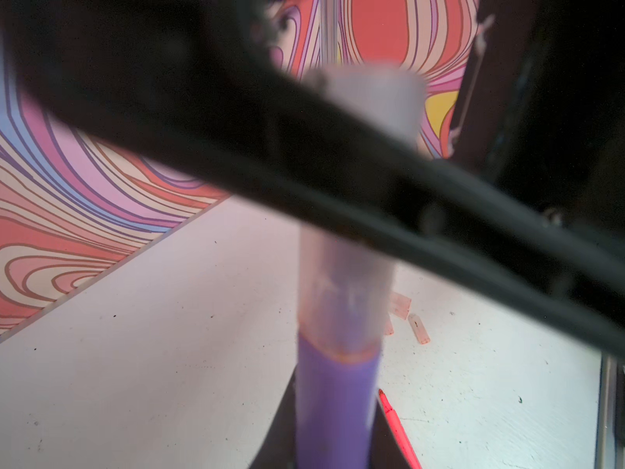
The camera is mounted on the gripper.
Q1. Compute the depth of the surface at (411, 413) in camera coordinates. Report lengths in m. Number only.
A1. 0.323

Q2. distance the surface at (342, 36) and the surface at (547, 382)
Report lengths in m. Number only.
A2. 0.785

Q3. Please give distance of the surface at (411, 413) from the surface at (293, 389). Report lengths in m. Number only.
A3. 0.319

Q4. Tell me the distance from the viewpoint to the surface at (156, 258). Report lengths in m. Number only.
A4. 0.522

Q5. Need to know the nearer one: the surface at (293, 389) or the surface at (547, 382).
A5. surface at (293, 389)

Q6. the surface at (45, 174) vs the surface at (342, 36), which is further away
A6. surface at (342, 36)

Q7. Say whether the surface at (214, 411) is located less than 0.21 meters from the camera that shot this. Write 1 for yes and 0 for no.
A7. 0

